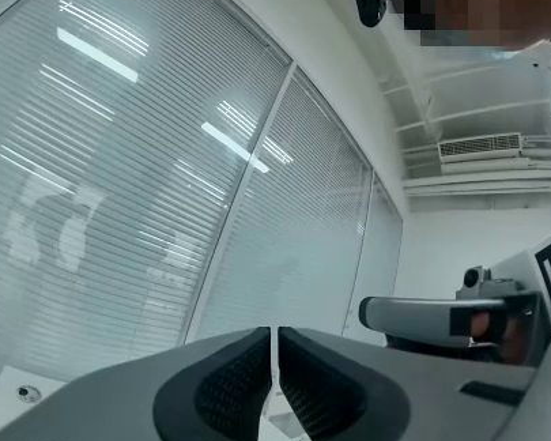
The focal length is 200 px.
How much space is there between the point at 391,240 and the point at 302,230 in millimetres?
1470

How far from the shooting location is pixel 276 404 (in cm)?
75.1

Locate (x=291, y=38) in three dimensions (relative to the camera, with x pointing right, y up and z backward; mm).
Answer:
(106, 1102, -1019)

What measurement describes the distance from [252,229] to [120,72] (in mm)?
729

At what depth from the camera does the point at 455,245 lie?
1995mm

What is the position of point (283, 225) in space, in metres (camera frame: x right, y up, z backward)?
(0.038, -0.022, -0.942)

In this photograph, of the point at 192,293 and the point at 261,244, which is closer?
the point at 192,293

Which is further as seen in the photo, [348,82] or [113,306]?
[348,82]

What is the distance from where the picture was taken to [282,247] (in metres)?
0.932

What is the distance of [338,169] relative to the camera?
130.0 cm

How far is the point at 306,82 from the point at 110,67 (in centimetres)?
101.4

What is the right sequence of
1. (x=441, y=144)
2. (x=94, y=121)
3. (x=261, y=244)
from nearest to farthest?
(x=94, y=121)
(x=261, y=244)
(x=441, y=144)

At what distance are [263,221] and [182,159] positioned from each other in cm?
39.9

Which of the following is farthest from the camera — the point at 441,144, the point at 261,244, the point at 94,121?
the point at 441,144

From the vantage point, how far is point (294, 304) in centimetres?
97.4

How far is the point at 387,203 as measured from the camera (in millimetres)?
1954

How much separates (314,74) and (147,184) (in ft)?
3.945

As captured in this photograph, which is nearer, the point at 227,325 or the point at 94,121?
the point at 94,121

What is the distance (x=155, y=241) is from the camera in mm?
571

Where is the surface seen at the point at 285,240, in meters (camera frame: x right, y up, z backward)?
(0.044, -0.091, -0.945)

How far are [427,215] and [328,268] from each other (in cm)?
207.9

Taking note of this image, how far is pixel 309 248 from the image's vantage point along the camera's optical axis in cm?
106.5

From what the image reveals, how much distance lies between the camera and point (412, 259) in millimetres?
2186
